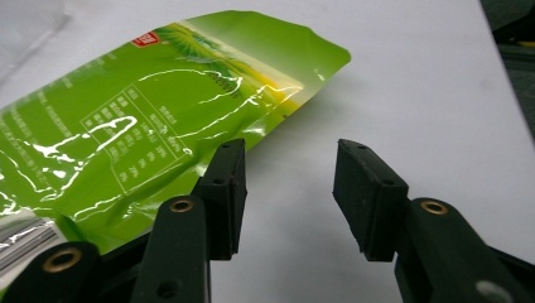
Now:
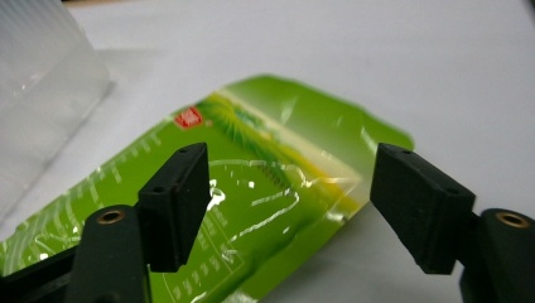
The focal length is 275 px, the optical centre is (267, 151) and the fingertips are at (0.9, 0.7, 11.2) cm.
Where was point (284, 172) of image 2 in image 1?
[233, 80]
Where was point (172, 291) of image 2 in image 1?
[118, 175]
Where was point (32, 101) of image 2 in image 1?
out of view
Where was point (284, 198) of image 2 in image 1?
[230, 100]
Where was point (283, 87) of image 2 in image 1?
[241, 19]
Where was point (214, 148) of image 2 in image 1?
[169, 60]
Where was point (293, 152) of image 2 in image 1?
[244, 66]
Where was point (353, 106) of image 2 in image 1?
[300, 27]
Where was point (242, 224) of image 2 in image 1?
[191, 122]
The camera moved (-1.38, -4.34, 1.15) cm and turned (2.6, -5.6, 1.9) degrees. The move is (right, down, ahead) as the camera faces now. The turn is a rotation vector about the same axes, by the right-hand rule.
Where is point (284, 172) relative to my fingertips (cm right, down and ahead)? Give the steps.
Match in image 1: (233, 80)
Lens distortion: small
Without the rotation = (233, 80) rotated by (-2.6, 5.6, -1.9) degrees = (258, 94)
Parallax in y = 94 - 172 = -78 px
Pixels from centre = 94 - 151 = -57 px
Depth = (focal length · move down - pixels from centre · move ahead) / parallax = (275 · (-4.34) - (-57) · 1.15) / (-78) = (-1193.5 - (-65.55)) / (-78) = -1127.95 / (-78) = 14.5 cm
Right of the camera = (x - centre x) · depth / focal length = (284 - 267) · 14.5 / 275 = 0.9 cm
Down from the camera = (y - centre y) · depth / focal length = (172 - 151) · 14.5 / 275 = 1.1 cm
Offset = (right, down, depth) - fingertips = (0.9, 1.1, 14.5) - (0.9, 0.7, 11.2) = (0.0, 0.4, 3.3) cm
Would the fingertips close on that exact spot? no
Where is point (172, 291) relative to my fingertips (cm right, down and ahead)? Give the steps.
Match in image 1: (118, 175)
Lens distortion: small
Without the rotation = (118, 175) rotated by (-2.6, 5.6, -1.9) degrees = (151, 191)
Parallax in y = 191 - 291 = -100 px
Pixels from centre = 191 - 151 = 40 px
Depth = (focal length · move down - pixels from centre · move ahead) / parallax = (275 · (-4.34) - 40 · 1.15) / (-100) = (-1193.5 - 46) / (-100) = -1239.5 / (-100) = 12.4 cm
Right of the camera = (x - centre x) · depth / focal length = (172 - 267) · 12.4 / 275 = -4.3 cm
Down from the camera = (y - centre y) · depth / focal length = (291 - 151) · 12.4 / 275 = 6.3 cm
Offset = (right, down, depth) - fingertips = (-4.3, 6.3, 12.4) - (0.9, 0.7, 11.2) = (-5.2, 5.6, 1.2) cm
Would the fingertips close on that exact spot? no
